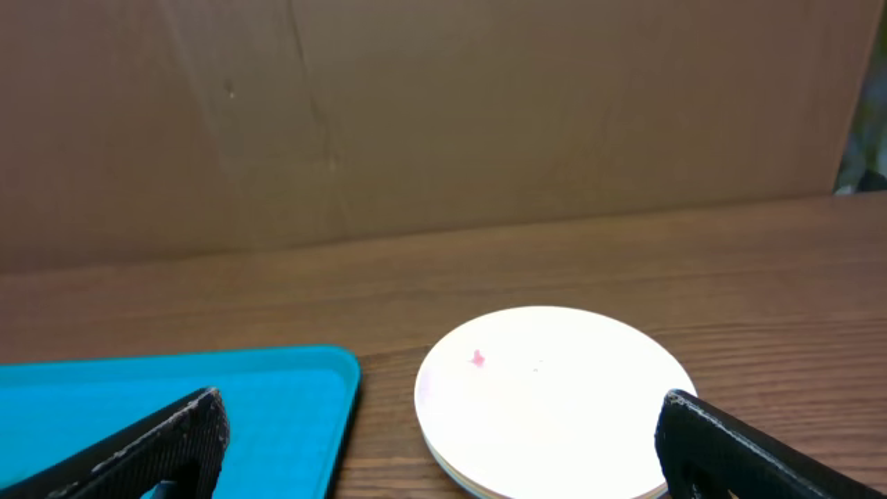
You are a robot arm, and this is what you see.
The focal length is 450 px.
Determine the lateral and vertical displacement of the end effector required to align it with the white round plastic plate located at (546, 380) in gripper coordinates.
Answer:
Move 7.8 cm right and 15.6 cm down.
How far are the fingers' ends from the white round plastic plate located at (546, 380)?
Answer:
Looks like 25.7 cm.
